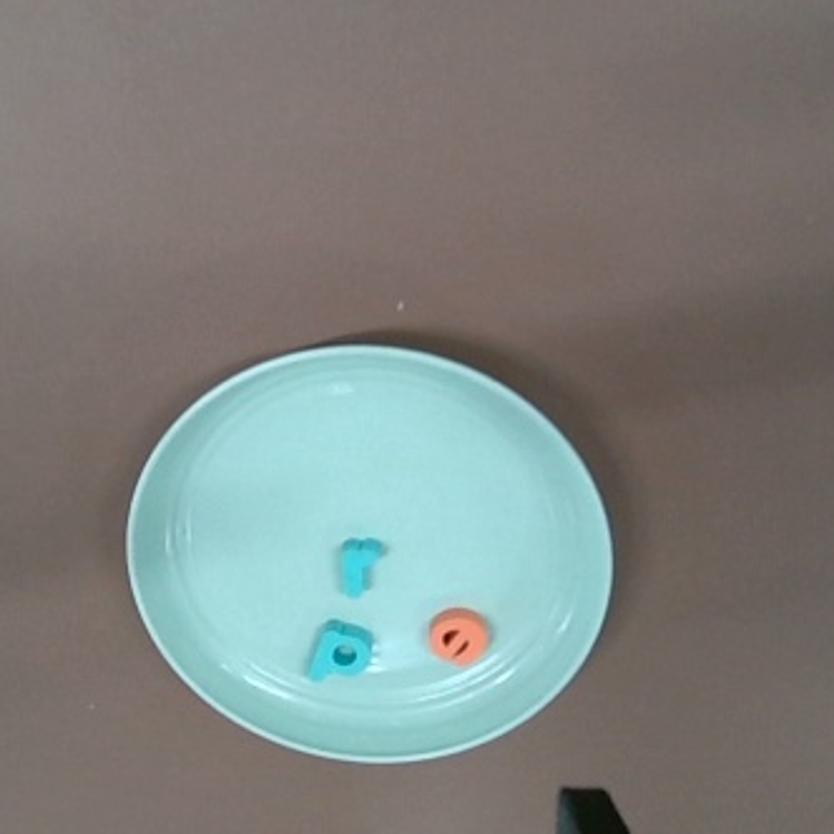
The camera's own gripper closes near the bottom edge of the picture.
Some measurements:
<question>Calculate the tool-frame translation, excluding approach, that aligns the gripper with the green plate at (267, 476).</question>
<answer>left by 2.0 cm, up by 2.4 cm</answer>
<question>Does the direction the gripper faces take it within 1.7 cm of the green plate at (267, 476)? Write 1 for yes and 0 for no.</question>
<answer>0</answer>
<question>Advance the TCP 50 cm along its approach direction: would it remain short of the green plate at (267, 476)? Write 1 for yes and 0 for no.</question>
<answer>0</answer>
